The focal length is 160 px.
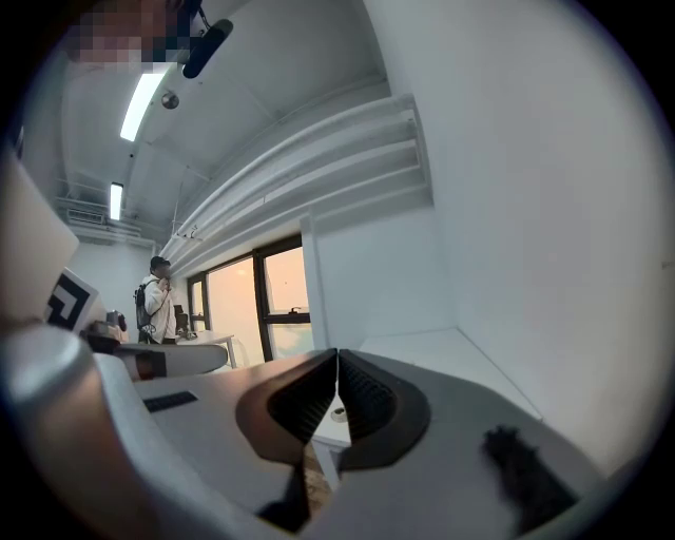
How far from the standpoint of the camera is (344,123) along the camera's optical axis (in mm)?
707

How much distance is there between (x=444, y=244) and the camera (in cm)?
91.3

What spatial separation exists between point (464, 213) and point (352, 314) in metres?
0.922

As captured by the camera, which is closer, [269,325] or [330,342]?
[330,342]

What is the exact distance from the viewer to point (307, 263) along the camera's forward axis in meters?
1.270

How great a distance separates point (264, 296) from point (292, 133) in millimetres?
1934

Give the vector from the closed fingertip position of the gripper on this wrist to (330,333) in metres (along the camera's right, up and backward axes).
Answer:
(-0.062, -0.440, -1.093)

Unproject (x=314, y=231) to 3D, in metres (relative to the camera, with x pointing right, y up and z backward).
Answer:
(-0.204, 0.328, -1.294)

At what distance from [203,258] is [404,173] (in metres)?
2.872

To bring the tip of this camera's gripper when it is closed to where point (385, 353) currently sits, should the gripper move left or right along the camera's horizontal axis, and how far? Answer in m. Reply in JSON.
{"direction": "right", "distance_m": 0.249}

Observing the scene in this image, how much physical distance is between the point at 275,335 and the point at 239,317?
712mm

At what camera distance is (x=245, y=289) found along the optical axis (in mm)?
2018

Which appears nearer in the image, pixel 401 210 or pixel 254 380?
pixel 254 380

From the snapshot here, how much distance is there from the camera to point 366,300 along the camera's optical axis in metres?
1.108

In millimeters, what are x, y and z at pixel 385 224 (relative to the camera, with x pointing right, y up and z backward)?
(329, 334, -1090)

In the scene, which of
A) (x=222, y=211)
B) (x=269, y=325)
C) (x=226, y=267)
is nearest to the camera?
(x=222, y=211)

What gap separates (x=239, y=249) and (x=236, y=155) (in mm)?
1417

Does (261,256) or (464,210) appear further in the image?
(261,256)

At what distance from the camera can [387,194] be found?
109.3 centimetres

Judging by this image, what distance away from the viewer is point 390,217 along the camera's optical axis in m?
1.077

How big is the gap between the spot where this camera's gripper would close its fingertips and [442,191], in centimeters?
97.7

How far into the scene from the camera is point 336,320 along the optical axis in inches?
46.66

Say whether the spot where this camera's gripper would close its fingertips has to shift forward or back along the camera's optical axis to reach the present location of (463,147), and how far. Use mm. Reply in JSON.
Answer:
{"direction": "forward", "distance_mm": 283}

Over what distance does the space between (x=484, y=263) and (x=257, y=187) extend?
153.3 centimetres

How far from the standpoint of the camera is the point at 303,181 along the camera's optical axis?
3.948ft

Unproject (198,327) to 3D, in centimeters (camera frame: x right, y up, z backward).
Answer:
(-300.8, -121.2, -265.2)

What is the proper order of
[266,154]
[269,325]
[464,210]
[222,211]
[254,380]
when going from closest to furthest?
[254,380] < [464,210] < [266,154] < [222,211] < [269,325]
